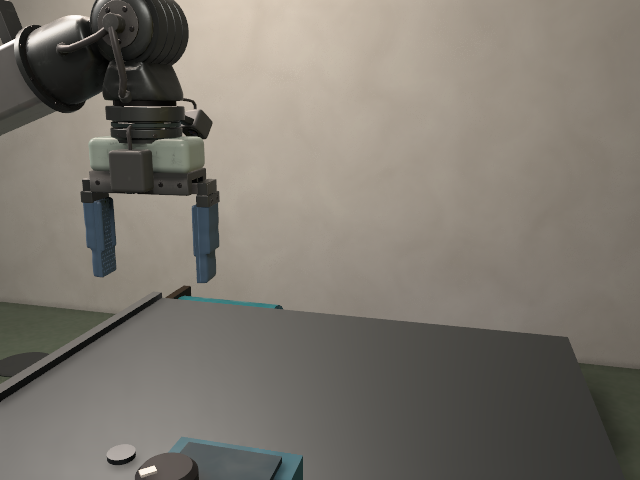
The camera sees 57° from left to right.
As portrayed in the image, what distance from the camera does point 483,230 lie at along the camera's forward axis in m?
3.05

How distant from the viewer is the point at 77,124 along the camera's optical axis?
11.416ft

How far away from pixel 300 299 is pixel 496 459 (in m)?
2.55

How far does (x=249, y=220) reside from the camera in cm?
335.2

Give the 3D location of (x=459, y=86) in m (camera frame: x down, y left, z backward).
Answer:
(-0.756, -0.687, -2.920)

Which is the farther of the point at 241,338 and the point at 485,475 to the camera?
the point at 241,338

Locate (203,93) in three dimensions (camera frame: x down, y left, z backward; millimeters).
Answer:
(-803, 638, -3249)

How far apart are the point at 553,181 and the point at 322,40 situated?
1355mm

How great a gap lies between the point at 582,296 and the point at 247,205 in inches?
72.15

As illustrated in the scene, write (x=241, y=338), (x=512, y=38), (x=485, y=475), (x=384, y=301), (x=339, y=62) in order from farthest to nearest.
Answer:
(x=384, y=301)
(x=339, y=62)
(x=512, y=38)
(x=241, y=338)
(x=485, y=475)

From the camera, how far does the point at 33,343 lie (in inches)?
128.34

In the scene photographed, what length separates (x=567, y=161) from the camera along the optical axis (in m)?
2.88

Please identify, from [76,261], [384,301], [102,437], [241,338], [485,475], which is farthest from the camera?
[76,261]

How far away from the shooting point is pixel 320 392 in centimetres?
105.5

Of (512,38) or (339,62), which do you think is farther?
(339,62)

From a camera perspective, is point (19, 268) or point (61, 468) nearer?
point (61, 468)

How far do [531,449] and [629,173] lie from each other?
7.676 feet

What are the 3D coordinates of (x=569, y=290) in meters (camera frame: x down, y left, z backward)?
(0.257, -1.268, -3.012)

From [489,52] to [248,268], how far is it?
5.653 feet

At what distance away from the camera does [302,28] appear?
119.71 inches

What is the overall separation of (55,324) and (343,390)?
2962 millimetres

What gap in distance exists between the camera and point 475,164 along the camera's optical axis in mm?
2985

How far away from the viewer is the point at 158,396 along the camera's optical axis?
1.03 m
